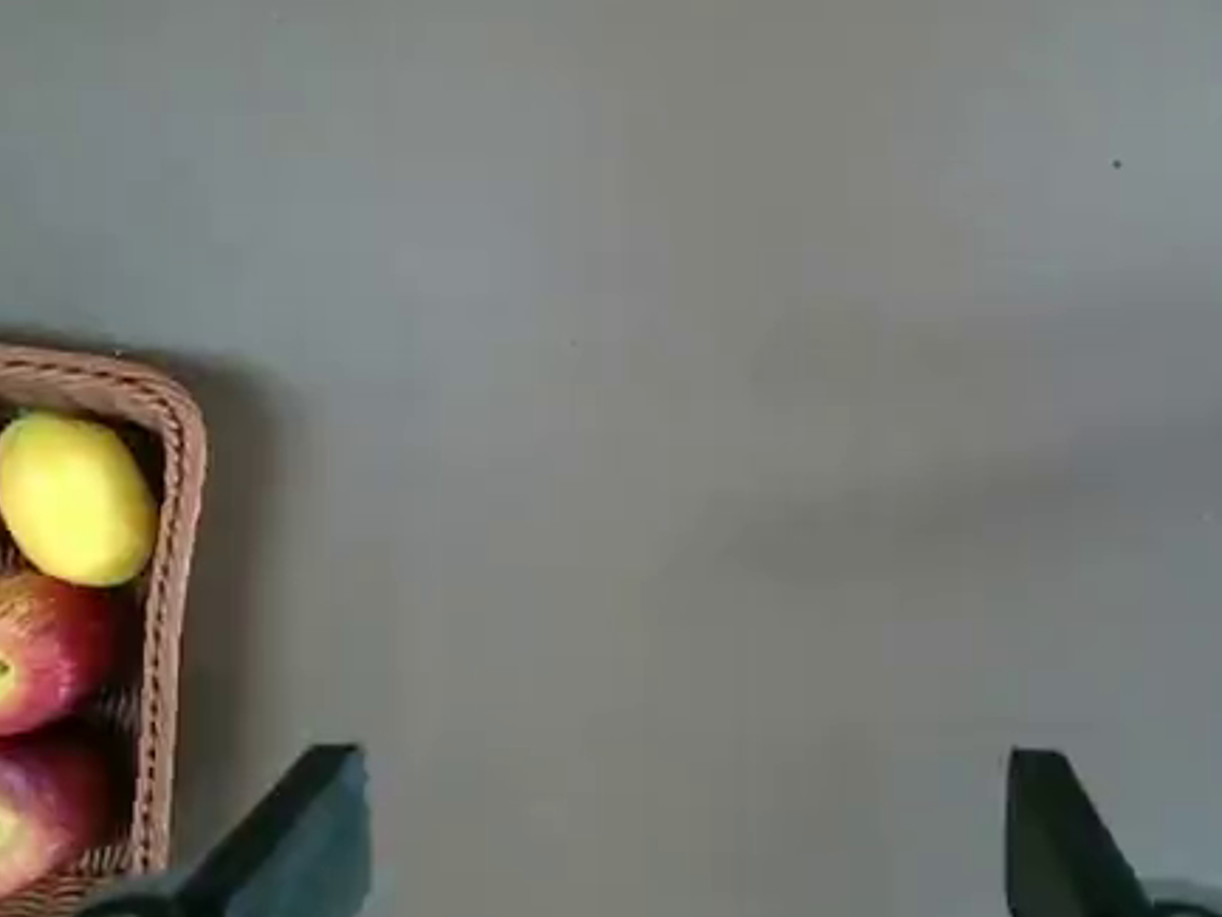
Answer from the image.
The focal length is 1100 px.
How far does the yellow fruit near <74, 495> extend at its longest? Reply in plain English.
Estimated 8.4 centimeters.

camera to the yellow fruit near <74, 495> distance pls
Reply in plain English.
About 48.8 centimeters.

